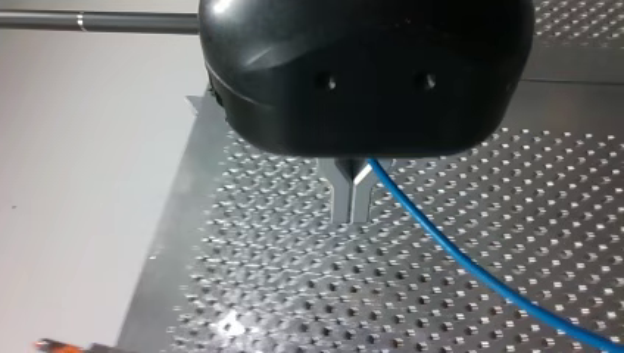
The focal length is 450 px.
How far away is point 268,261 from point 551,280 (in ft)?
0.83

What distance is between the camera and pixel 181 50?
24.04 inches

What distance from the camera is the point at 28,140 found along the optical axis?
22.38 inches

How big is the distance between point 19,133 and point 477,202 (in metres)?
0.56

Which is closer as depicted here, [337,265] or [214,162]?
[337,265]

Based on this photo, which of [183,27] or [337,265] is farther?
[183,27]

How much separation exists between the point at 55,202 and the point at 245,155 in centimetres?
22.8

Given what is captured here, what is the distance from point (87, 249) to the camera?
1.565 ft

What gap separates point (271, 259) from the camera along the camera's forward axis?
43.2cm

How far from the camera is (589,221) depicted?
0.41 metres

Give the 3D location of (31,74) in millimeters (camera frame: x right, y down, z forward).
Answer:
(-401, -163, 629)

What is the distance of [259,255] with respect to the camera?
1.427 feet

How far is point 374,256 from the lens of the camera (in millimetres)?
419

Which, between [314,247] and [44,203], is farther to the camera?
[44,203]

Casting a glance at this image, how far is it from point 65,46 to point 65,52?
0.01 m

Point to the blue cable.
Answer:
(458, 255)

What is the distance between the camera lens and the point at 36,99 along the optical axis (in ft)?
1.98

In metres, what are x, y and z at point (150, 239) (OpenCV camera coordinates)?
(-0.175, 0.051, 0.473)
